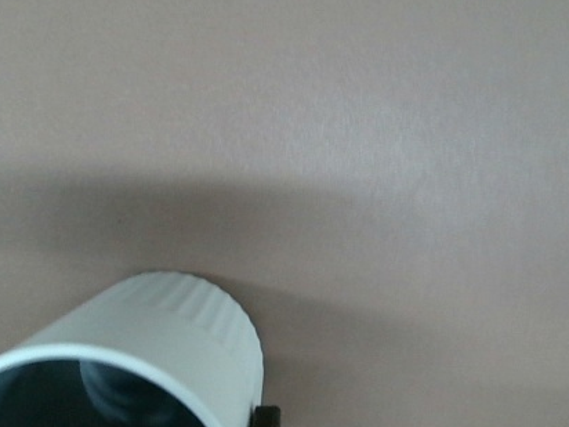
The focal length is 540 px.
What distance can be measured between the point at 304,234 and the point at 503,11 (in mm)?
107

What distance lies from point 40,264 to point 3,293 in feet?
0.063

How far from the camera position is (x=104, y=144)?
0.655 feet

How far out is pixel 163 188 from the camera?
0.201 m

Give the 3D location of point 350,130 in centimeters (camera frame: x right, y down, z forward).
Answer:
(2.4, -3.0, 19.8)

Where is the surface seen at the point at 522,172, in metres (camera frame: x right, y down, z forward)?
(0.088, -0.015, 0.199)

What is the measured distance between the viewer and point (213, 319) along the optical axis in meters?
0.171

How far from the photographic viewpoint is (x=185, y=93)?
0.198 metres

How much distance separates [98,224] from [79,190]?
0.015 metres

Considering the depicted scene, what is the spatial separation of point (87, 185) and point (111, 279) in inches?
1.44

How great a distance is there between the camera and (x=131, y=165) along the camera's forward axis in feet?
0.656

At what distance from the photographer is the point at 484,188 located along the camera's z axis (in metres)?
0.199

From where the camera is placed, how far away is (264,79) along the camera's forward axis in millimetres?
197

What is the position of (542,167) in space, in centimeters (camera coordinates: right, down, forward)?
(9.5, -1.7, 19.8)

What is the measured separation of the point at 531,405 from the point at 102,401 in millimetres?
165

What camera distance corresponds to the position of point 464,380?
0.670 ft

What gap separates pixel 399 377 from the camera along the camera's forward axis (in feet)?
0.671

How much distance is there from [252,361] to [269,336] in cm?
2.6
